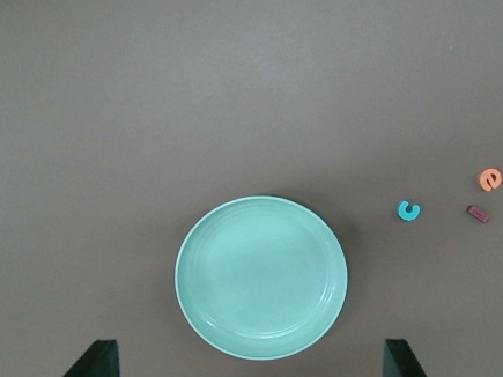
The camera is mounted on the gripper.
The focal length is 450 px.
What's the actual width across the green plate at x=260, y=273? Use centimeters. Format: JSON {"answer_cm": 19.5}
